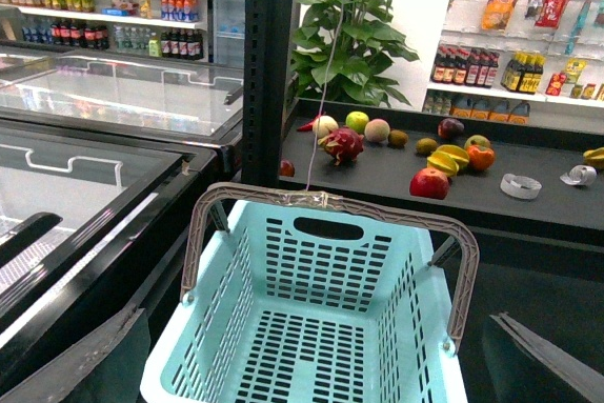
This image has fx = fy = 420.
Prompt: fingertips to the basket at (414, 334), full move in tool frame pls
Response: right: 15.9 cm / down: 27.9 cm / forward: 30.4 cm

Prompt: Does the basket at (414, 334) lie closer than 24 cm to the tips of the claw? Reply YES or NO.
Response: NO

